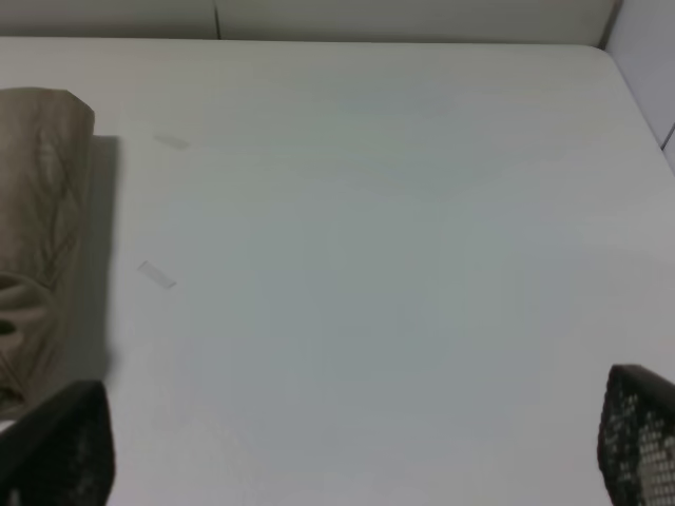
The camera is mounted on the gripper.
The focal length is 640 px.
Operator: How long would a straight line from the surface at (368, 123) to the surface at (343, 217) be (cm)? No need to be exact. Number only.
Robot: 13
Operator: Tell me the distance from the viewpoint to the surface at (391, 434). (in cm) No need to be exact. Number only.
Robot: 41
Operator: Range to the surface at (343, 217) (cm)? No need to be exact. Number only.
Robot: 53
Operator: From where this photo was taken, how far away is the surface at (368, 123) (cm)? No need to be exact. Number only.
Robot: 61
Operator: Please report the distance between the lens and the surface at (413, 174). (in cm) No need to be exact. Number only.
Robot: 57
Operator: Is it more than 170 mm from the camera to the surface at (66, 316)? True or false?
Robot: True
